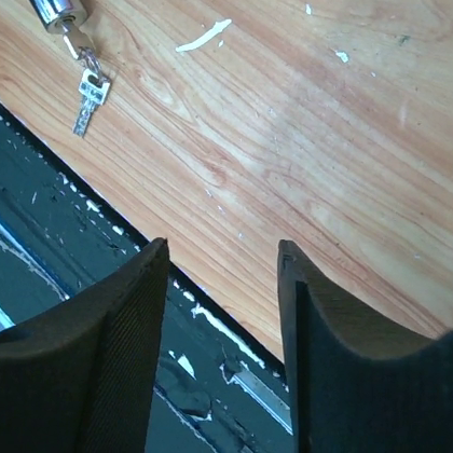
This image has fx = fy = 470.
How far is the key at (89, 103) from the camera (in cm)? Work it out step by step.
Physical size ≈ 3.8 cm
Opposite edges: (81, 135), (98, 73)
Apparent size = sqrt((98 - 81)^2 + (135 - 73)^2) = 64 px
Distance from the camera = focal length * physical size / apparent size = 470 * 3.8 / 64 = 27.9 cm
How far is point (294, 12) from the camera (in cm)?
20.6
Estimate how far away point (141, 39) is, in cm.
24.6
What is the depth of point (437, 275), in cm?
19.2
